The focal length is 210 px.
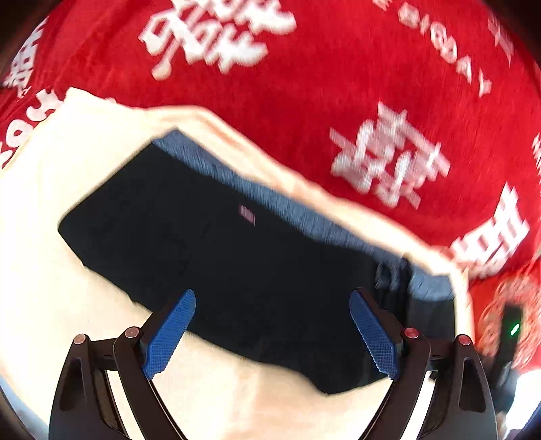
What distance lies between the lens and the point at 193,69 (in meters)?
0.202

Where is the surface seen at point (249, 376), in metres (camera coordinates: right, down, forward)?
(-0.023, 0.150, 0.176)

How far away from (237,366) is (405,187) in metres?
0.336

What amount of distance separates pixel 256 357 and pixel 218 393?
0.058 m

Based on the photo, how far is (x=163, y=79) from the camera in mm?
211

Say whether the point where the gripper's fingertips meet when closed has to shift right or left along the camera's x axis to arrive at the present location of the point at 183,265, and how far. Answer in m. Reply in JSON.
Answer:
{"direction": "left", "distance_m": 0.082}

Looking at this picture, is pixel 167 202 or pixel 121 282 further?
pixel 167 202

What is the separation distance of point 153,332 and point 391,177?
32.7 centimetres

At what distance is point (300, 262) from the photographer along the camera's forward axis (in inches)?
9.68

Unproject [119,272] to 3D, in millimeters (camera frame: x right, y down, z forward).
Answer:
(-135, 37, 145)

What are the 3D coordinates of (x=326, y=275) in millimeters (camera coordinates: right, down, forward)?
(67, 55, 249)

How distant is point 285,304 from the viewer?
212mm

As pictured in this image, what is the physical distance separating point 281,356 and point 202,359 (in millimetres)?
78

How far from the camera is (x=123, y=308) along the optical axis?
0.151 m

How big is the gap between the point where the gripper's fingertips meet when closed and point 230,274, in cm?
8.3

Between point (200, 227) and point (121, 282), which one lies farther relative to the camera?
point (200, 227)

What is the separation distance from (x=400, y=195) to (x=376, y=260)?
11.8 centimetres

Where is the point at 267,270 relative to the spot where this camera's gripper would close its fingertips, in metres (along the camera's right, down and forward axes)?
(-0.004, 0.008, 0.094)

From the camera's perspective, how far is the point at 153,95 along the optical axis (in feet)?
0.760

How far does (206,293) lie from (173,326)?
10.1 centimetres

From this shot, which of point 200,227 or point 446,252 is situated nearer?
point 200,227

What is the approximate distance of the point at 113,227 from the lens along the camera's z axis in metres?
0.153

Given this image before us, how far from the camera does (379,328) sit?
73mm

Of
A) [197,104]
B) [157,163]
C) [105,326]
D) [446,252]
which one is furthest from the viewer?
[446,252]

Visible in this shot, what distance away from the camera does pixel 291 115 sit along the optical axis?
0.821ft

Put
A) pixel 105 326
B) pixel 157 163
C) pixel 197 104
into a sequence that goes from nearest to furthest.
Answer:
1. pixel 105 326
2. pixel 157 163
3. pixel 197 104

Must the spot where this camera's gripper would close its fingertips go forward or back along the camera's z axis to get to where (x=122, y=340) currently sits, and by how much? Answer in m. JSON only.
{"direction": "back", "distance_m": 0.072}
